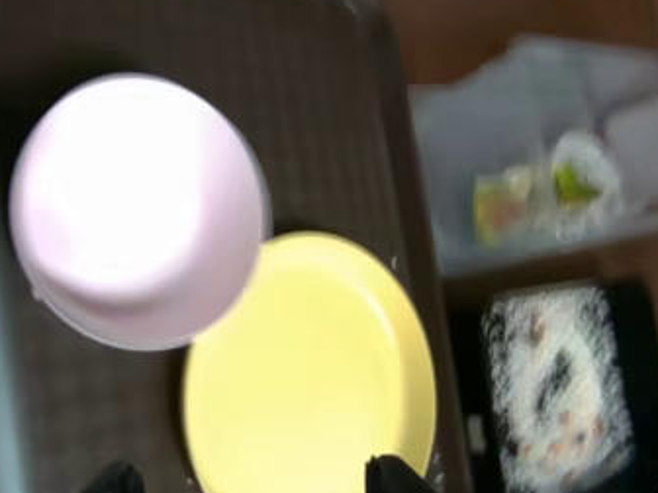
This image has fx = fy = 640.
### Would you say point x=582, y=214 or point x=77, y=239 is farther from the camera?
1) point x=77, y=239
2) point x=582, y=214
2

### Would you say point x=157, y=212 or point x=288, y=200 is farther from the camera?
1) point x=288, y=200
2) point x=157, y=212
1

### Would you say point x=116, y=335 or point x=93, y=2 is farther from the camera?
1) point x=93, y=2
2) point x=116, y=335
1

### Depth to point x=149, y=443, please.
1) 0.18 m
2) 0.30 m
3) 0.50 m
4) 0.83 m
2

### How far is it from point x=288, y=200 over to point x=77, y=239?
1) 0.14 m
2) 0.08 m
1

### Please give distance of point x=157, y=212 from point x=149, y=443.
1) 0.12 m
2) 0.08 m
1

